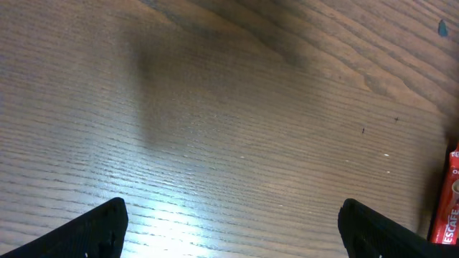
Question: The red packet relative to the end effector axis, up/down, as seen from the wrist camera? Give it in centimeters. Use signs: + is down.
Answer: +12.8

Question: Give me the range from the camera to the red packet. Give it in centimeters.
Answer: 24.0

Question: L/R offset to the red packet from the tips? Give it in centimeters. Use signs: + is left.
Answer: -22.3

